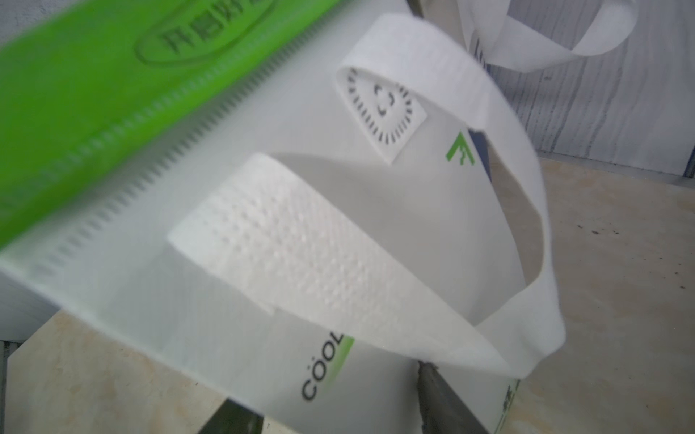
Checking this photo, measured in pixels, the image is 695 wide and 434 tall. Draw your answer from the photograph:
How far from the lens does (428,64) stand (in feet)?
0.219

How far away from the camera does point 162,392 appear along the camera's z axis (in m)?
0.292

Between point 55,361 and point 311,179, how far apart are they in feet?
1.894

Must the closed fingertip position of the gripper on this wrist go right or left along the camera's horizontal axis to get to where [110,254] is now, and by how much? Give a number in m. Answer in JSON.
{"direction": "left", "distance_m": 0.045}

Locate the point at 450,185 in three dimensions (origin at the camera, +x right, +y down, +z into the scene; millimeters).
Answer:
(41, -16, 92)

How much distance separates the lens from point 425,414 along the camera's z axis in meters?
0.081

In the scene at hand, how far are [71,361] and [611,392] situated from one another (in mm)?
643

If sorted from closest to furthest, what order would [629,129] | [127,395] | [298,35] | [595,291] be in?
[298,35], [595,291], [629,129], [127,395]

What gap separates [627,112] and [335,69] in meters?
0.347

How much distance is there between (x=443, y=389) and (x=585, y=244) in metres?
0.268

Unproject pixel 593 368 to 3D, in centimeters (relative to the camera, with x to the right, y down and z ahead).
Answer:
(20.0, 10.3, 19.4)

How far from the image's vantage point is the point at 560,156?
30.7cm

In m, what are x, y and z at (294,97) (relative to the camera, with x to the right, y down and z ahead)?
(-0.012, -0.031, 0.060)

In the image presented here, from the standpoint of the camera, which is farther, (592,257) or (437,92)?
(592,257)

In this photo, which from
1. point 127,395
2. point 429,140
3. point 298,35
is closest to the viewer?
point 298,35

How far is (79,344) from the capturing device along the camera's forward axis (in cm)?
37.9

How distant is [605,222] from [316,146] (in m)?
0.330

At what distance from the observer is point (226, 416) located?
66mm

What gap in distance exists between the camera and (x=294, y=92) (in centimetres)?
6.0

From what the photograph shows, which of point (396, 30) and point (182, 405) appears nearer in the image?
point (396, 30)

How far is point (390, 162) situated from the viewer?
73 millimetres

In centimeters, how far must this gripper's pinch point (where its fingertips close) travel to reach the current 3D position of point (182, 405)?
29.1

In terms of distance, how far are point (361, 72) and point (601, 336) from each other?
0.279 metres

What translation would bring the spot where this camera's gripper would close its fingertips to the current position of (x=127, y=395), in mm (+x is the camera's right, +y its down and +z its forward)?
(-273, 143, 211)

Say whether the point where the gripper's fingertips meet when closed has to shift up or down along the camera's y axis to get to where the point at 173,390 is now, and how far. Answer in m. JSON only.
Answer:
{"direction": "down", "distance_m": 0.126}

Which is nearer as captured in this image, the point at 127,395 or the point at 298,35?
the point at 298,35

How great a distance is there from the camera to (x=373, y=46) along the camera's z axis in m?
0.064
